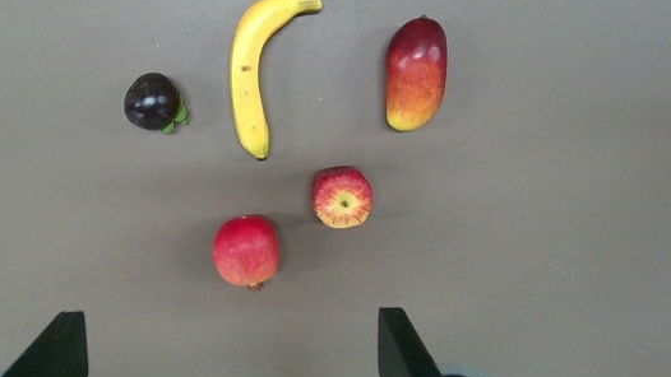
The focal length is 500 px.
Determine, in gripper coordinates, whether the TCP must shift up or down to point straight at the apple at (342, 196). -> Down.
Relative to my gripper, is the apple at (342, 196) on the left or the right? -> Right.
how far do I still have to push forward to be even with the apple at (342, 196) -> 0.356 meters.
